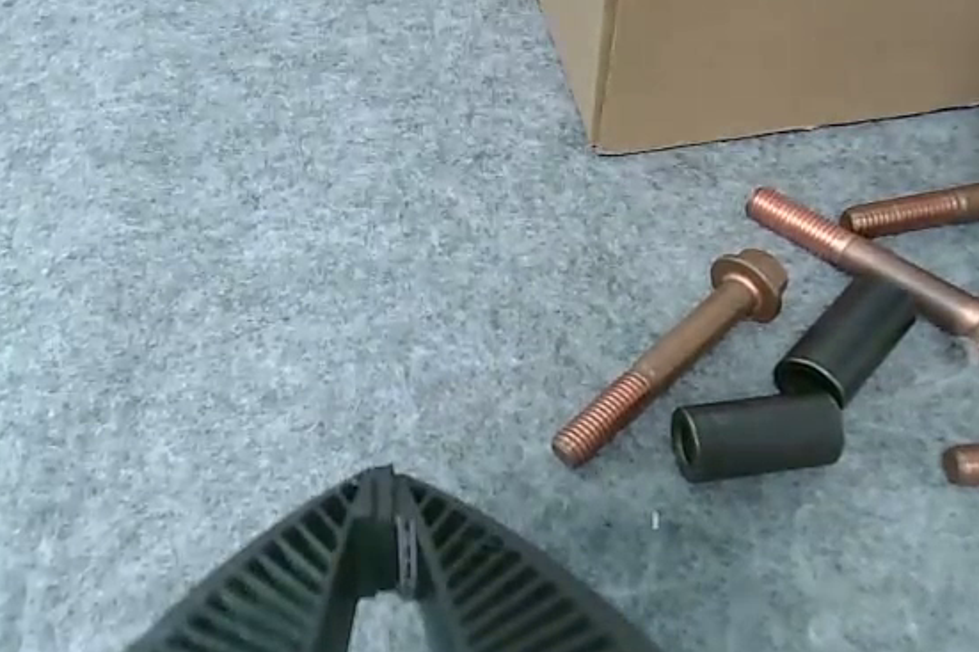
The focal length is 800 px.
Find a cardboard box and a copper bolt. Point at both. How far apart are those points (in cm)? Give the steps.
Cardboard box: at (697, 34), depth ≈ 21.0 cm
Copper bolt: at (748, 281), depth ≈ 20.3 cm
Gap in the image plane ≈ 6.6 cm
Depth gap = 21.0 − 20.3 = 0.7 cm
Total distance = √(gap in the image plane² + depth gap²) = √(6.6² + 0.7²) = 6.6 cm
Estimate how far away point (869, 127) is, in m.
0.246
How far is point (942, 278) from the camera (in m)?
0.216
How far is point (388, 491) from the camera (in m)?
0.122
